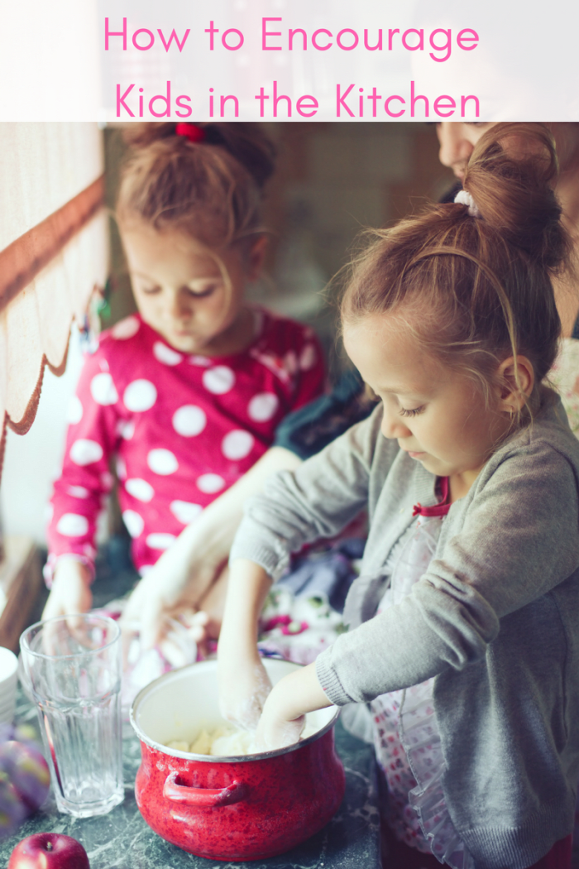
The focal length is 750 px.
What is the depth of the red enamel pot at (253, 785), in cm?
75.1
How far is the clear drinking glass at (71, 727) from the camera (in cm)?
85.7
